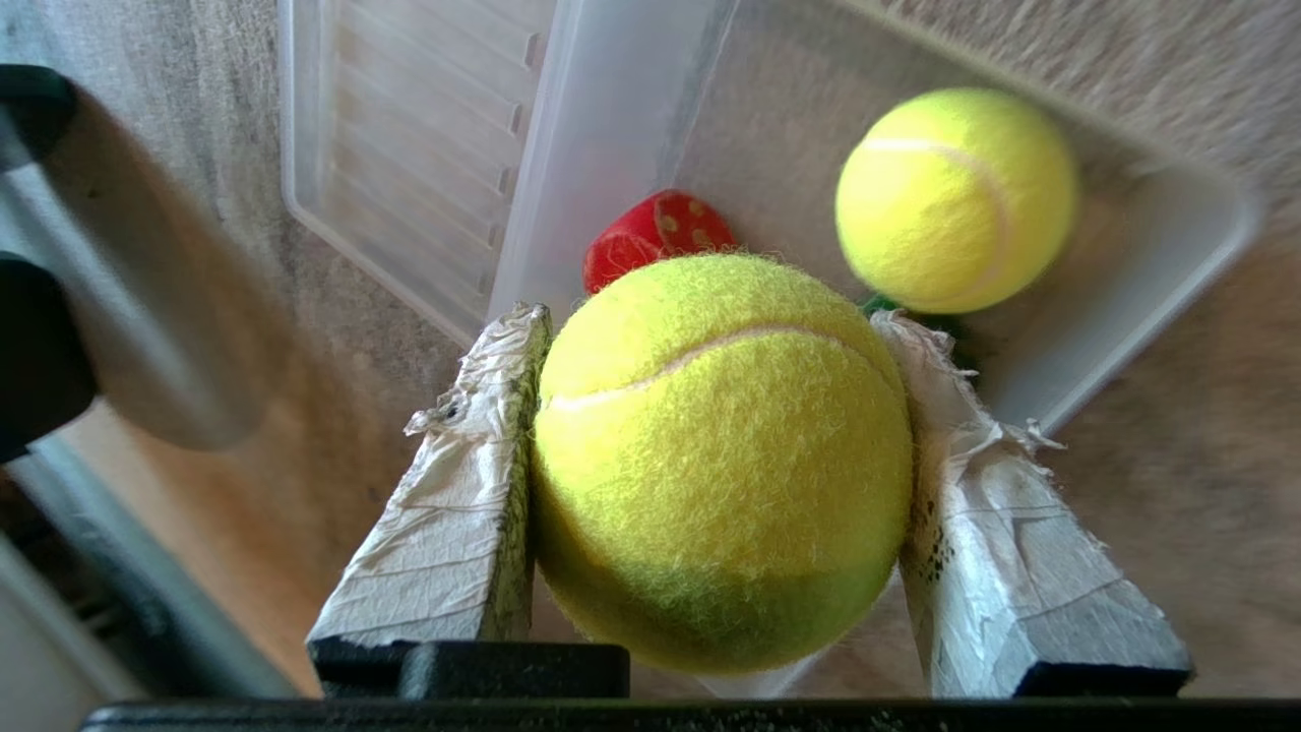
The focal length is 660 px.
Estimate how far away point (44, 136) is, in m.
0.605
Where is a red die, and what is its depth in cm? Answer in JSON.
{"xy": [657, 234], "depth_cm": 25.6}
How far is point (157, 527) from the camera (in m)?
1.032
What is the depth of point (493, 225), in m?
0.373
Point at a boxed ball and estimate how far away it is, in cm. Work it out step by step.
Pixel: (955, 198)
Endpoints: (957, 88), (957, 314)
Size in the image = 314 - 88 = 226 px
Actual size: about 6.8 cm
Distance from the camera = focal length * actual size / size in the image = 660 * 6.8 / 226 = 19.9 cm
